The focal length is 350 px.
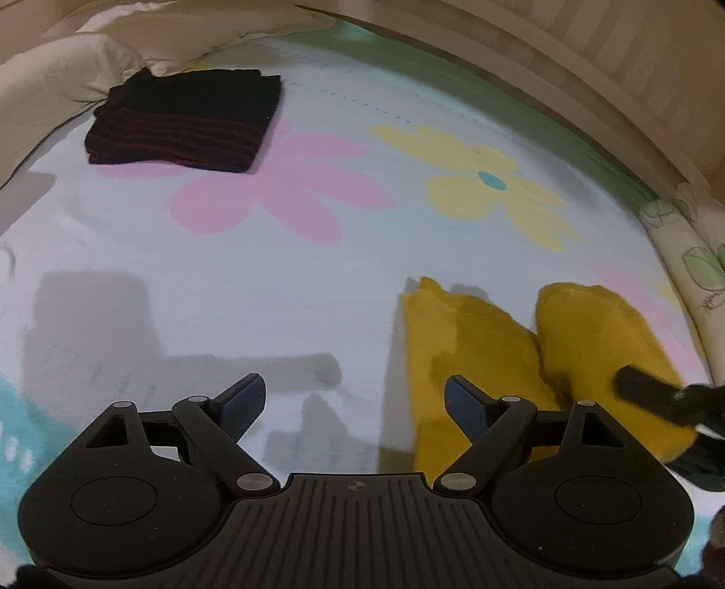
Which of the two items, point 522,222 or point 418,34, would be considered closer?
point 522,222

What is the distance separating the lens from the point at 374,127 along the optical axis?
16.17 inches

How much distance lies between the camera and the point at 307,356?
0.203 meters

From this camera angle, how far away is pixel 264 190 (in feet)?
0.920

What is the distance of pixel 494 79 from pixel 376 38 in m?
0.329

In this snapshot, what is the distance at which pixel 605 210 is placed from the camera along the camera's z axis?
552mm

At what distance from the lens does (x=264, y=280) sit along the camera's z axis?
0.743 feet

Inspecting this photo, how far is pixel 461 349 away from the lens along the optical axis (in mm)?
233

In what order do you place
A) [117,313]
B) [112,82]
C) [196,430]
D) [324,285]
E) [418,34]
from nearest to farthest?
[196,430] → [117,313] → [324,285] → [112,82] → [418,34]

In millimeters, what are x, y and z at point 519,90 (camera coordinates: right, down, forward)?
(426, -561, 759)

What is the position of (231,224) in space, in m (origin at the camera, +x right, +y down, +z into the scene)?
(-0.099, -0.054, 0.247)

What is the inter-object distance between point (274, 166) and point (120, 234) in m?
0.154

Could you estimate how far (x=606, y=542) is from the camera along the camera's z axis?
0.036 metres

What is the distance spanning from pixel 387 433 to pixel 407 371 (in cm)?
4.4

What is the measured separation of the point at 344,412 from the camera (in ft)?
0.618

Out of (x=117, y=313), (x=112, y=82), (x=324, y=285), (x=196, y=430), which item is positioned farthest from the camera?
(x=112, y=82)

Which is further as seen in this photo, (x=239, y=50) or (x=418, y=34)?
(x=418, y=34)

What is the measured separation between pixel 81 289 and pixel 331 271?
7.08 inches

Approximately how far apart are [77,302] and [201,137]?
19.6cm

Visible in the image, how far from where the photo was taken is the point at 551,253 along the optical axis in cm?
37.4

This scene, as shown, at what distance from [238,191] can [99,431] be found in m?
0.240

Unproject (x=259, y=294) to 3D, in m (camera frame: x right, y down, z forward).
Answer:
(-0.066, 0.000, 0.219)

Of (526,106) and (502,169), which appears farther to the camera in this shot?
(526,106)
